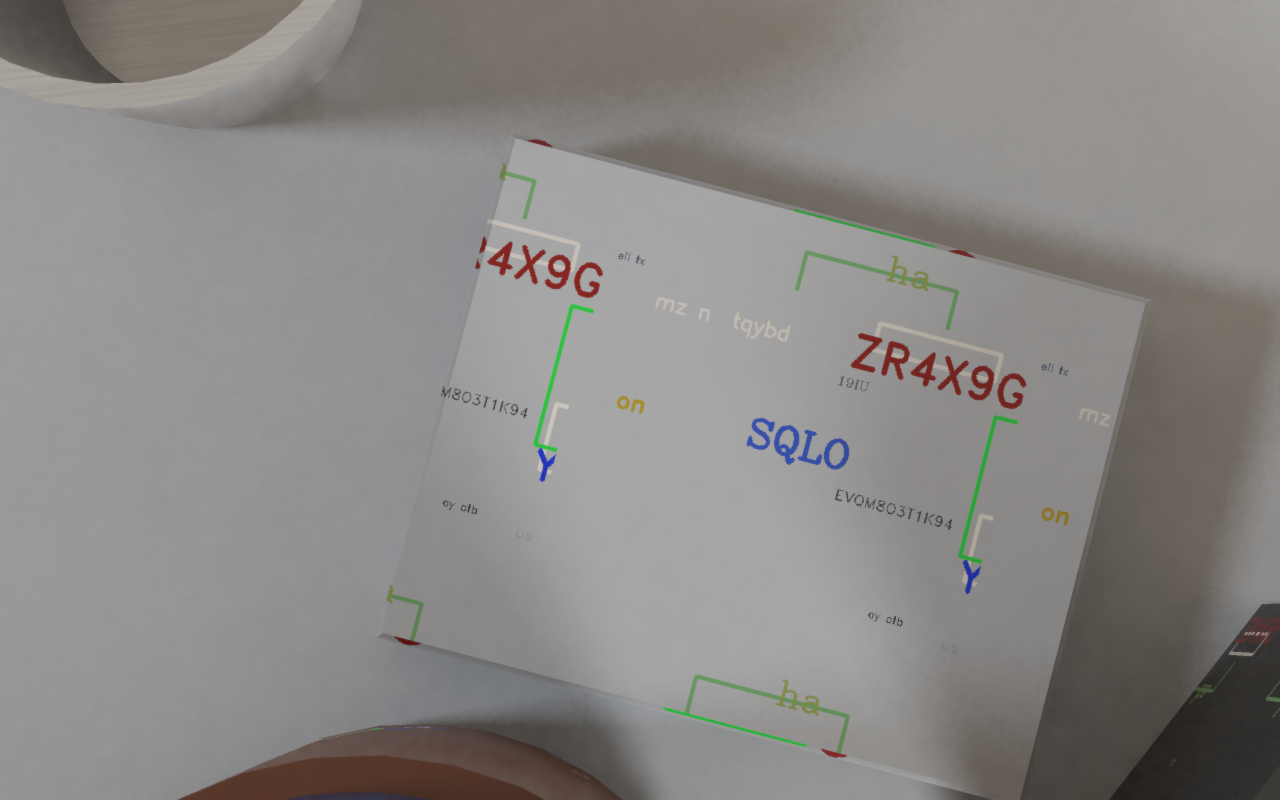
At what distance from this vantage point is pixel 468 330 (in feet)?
1.41

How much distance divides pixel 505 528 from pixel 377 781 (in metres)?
0.08

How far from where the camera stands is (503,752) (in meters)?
0.41

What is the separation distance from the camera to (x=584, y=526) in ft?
1.40

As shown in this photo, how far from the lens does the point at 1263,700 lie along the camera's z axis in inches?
15.93

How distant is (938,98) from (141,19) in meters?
0.12

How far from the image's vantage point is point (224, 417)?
0.46m

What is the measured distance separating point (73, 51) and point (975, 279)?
0.423 feet

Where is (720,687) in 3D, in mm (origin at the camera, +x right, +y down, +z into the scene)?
(11, 38, 426)

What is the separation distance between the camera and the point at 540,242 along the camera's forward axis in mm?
429

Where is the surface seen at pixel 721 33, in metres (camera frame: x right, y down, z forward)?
(0.012, -0.053, 0.460)

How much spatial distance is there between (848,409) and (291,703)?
9.2 cm

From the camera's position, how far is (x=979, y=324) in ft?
1.41

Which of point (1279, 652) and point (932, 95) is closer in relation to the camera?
point (1279, 652)

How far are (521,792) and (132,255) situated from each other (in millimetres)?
139

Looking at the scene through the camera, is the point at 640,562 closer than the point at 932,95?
Yes

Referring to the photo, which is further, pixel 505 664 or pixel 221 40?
pixel 221 40

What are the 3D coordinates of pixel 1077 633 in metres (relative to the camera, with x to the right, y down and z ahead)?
(0.062, 0.033, 0.455)

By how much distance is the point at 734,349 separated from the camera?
0.43m

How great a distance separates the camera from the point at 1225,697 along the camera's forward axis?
42.9 centimetres

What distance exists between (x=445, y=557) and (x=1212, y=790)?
106mm
